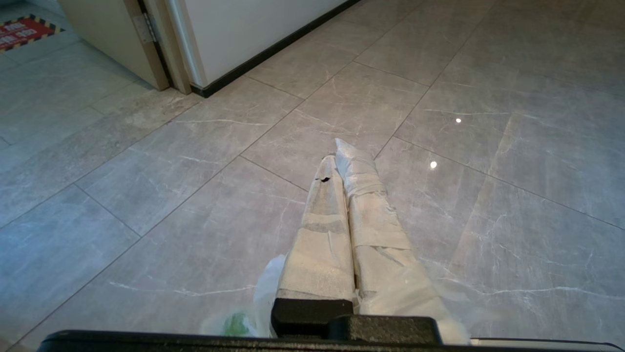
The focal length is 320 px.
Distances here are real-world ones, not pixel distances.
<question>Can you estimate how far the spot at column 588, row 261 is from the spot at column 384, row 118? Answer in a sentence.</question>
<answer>The spot at column 384, row 118 and the spot at column 588, row 261 are 77.8 cm apart.</answer>
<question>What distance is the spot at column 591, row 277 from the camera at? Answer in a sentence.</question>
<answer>Seen from the camera, the spot at column 591, row 277 lies at a depth of 82.4 cm.</answer>
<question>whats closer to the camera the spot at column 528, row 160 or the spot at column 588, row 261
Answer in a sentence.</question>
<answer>When the spot at column 528, row 160 and the spot at column 588, row 261 are compared by distance to the camera, the closer is the spot at column 588, row 261.</answer>
